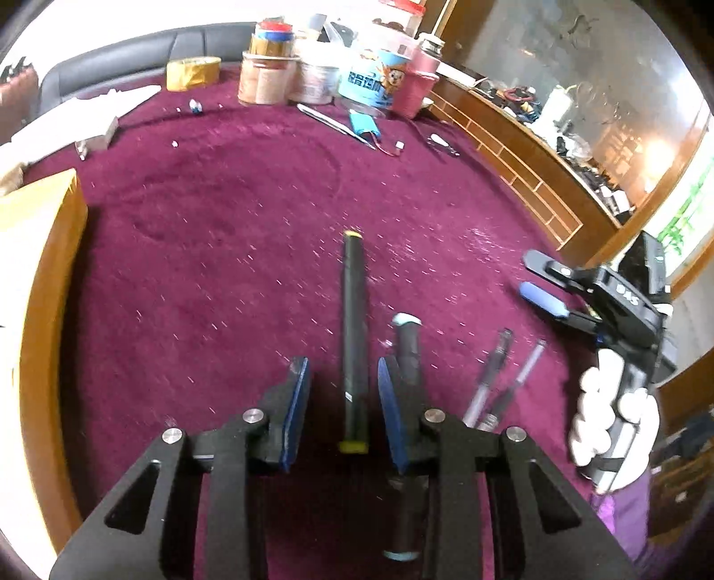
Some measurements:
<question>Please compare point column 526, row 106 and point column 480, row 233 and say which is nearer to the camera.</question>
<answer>That's point column 480, row 233.</answer>
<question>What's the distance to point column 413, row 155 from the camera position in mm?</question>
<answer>Roughly 349 mm.</answer>
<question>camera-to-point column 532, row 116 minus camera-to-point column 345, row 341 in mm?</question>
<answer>518 mm.</answer>
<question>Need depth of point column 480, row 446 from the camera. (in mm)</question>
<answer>I'd say 66 mm.</answer>
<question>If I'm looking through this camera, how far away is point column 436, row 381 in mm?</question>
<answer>It's 165 mm away.</answer>
